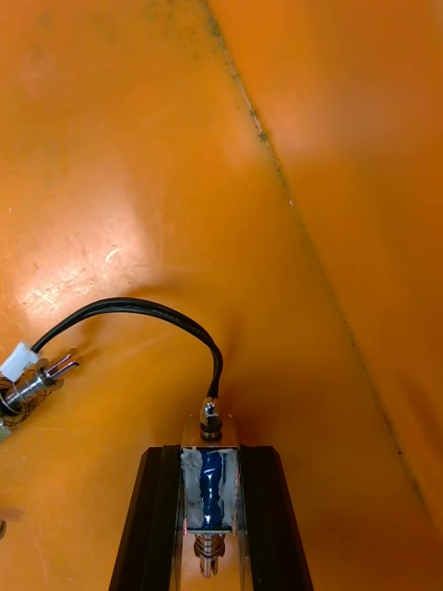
1. what depth is the spot at [238, 283] at
(Unit: centimetres)
10.6 centimetres.
2. Tell me if the white plug at [19, 361] is beyond 22 centimetres from the camera. Answer yes or no.
No.
3. How far is the white plug at [19, 361] from the spot at [346, 286]? (Unit: centimetres)
9.4 centimetres.
4. Estimate depth: the spot at [358, 181]. (Unit: centimetres)
6.5 centimetres.
